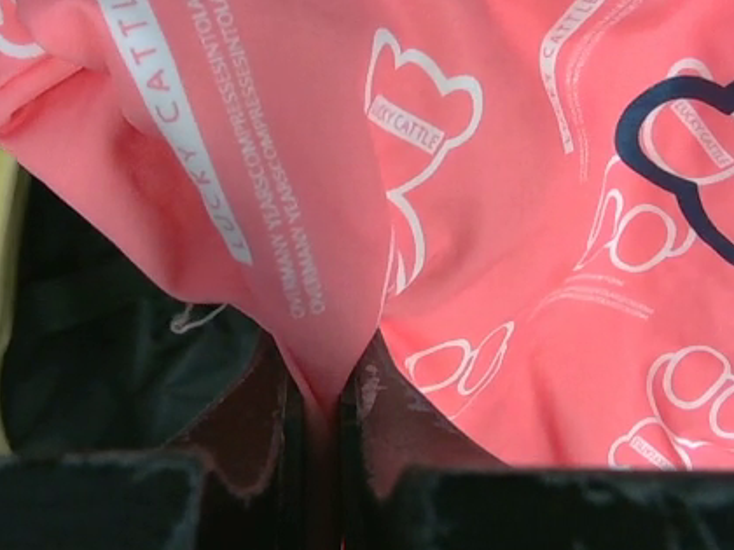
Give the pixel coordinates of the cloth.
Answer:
(465,130)

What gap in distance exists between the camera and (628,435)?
0.24 meters

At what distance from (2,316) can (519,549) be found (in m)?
0.28

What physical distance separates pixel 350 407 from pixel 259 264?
3.5 centimetres

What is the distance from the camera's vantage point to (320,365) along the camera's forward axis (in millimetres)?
104

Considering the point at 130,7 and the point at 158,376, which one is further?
the point at 158,376

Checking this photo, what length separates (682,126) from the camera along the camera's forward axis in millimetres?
221

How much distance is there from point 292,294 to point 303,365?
16 mm

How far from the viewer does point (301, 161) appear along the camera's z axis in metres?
0.12

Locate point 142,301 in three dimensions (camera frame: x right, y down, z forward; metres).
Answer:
(-0.109, 0.013, 0.328)

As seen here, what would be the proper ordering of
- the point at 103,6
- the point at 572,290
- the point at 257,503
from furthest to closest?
the point at 572,290 → the point at 103,6 → the point at 257,503

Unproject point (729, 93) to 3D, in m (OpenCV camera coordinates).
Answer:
(0.116, -0.058, 0.219)

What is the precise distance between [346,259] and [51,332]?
22.7 centimetres

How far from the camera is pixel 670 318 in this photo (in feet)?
0.80

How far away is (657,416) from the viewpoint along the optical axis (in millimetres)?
247

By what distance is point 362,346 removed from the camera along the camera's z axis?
118mm

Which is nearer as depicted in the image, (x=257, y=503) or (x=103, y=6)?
(x=257, y=503)

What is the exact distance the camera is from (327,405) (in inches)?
3.67
